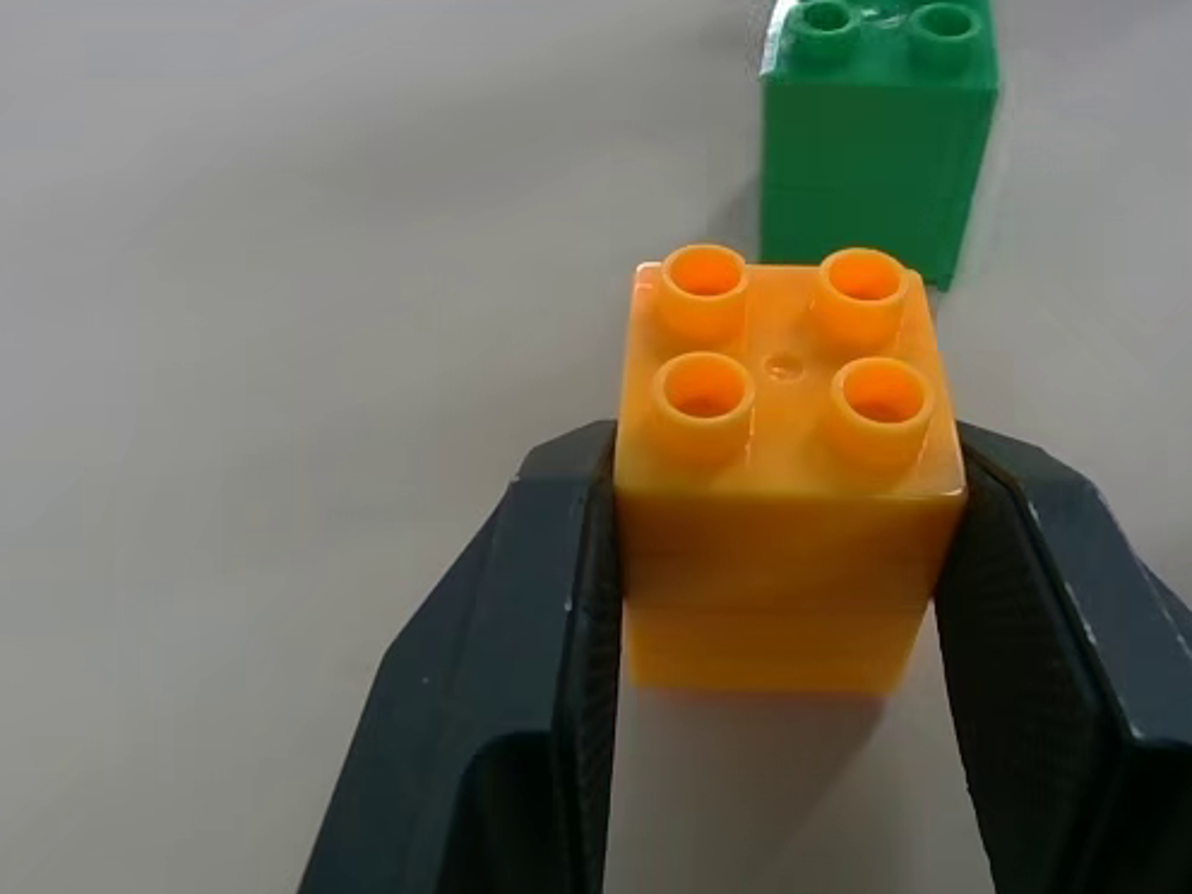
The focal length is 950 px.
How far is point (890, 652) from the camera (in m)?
0.095
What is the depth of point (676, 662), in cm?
10.0
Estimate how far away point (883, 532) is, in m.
0.085
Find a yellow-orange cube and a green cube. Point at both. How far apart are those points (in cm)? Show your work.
Yellow-orange cube: at (777, 465), depth ~ 8.3 cm
Green cube: at (880, 104), depth ~ 12.9 cm
Difference across the image ~ 4.9 cm
Depth difference = 12.9 - 8.3 = 4.6 cm
Distance = sqrt(difference across the image**2 + depth difference**2) = sqrt(4.9**2 + 4.6**2) = 6.7 cm
